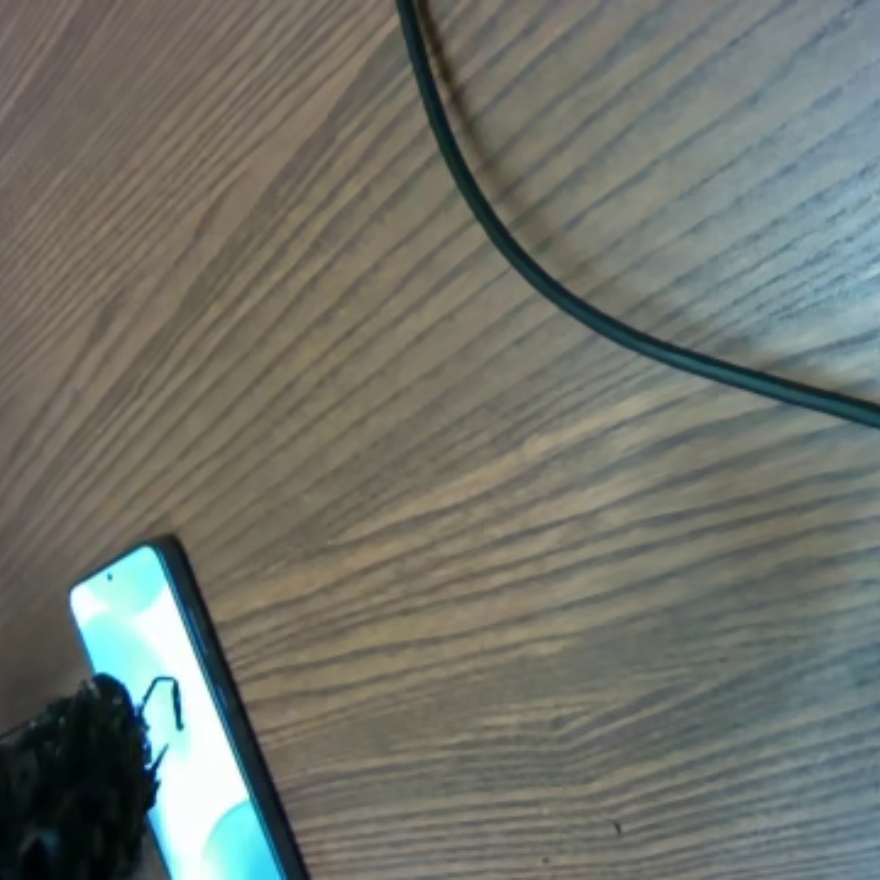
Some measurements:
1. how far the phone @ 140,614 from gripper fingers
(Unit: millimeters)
261
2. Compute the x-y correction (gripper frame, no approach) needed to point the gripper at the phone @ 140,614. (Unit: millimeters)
159 left, 115 down
